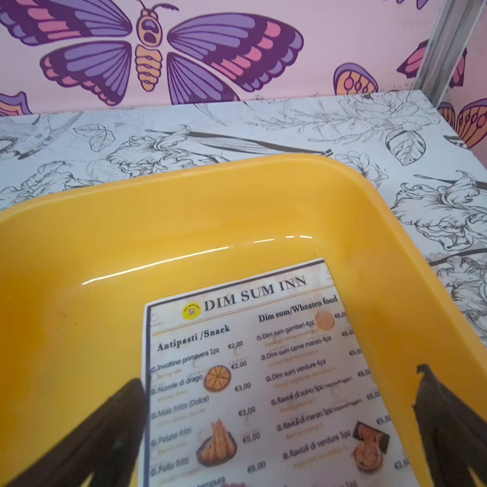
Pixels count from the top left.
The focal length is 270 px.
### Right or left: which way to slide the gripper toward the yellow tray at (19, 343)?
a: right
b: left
b

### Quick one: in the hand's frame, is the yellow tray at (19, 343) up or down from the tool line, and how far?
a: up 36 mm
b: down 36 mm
b

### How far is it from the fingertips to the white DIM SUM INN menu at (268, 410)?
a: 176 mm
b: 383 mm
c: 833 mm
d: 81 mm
d

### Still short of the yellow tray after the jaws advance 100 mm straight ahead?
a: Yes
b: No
b

